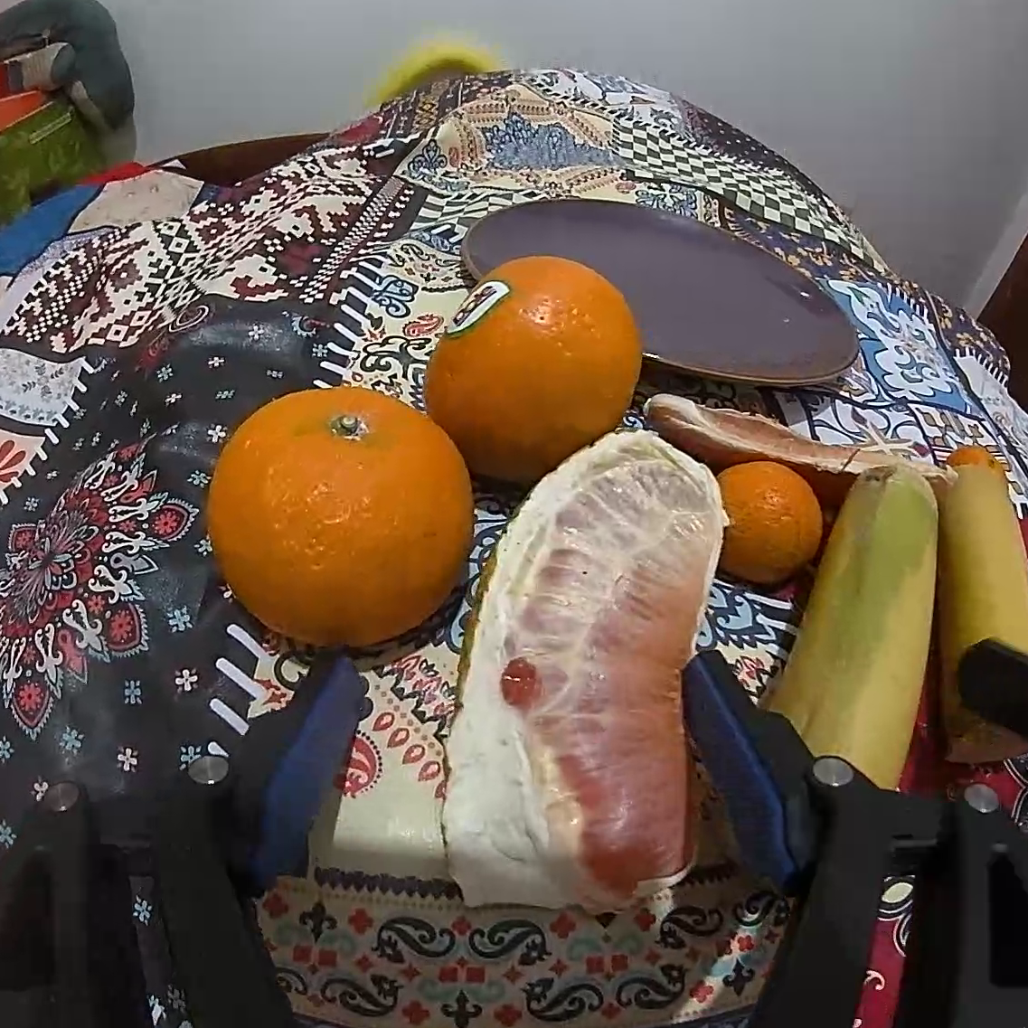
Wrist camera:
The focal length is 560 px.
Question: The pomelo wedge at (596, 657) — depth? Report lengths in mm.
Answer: 110 millimetres.

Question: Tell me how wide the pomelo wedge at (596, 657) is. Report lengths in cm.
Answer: 4.5 centimetres.

